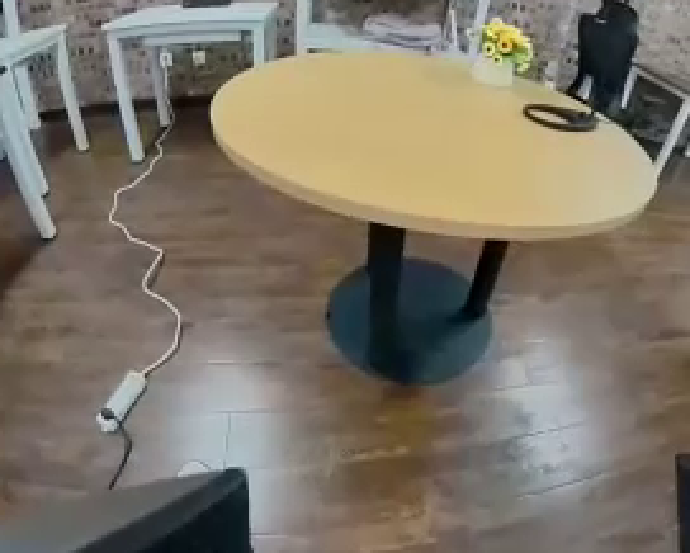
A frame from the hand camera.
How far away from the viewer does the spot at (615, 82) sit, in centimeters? I'd estimate 207.9 centimeters.
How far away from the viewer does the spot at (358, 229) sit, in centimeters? I'd estimate 182.4 centimeters.
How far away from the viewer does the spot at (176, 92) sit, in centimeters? I'd estimate 280.8 centimeters.
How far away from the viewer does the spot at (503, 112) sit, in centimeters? I'd estimate 85.3 centimeters.
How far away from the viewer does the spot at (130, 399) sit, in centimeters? I'd estimate 120.5 centimeters.
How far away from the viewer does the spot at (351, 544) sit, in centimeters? I'd estimate 90.4 centimeters.
